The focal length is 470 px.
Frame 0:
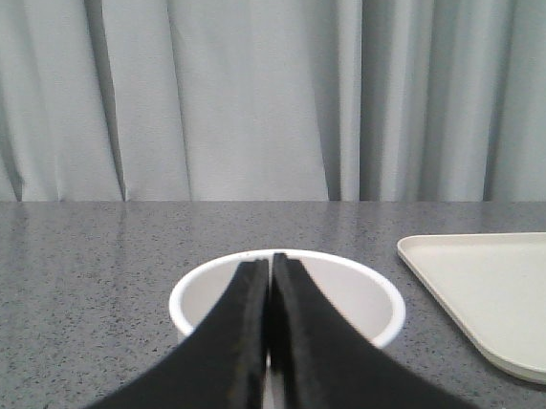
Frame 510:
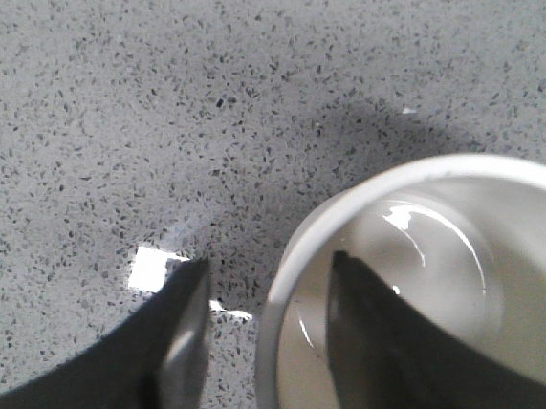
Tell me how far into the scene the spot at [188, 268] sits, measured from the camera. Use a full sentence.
Along the camera's viewing axis, the spot at [188, 268] is 110mm out.
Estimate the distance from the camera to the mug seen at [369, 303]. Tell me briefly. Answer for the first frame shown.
The mug seen at [369, 303] is at a depth of 211mm.
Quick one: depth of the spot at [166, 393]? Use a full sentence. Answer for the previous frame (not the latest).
Relative to the camera, the spot at [166, 393] sits at a depth of 63mm.
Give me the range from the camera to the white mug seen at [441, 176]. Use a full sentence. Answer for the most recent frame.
From where the picture was taken, the white mug seen at [441, 176] is about 100mm away.
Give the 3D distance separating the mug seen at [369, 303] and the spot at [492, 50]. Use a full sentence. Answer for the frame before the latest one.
The actual distance between the mug seen at [369, 303] and the spot at [492, 50] is close to 510mm.
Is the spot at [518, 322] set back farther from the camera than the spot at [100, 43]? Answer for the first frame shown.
Nope.
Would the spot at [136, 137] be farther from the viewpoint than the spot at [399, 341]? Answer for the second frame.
Yep.
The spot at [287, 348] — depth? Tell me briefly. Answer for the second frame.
Measured from the camera, the spot at [287, 348] is 180mm away.
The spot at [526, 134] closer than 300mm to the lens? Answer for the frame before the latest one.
Nope.
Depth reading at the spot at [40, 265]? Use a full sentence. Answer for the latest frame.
The z-distance from the camera to the spot at [40, 265] is 189mm.
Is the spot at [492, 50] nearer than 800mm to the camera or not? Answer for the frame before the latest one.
Yep.
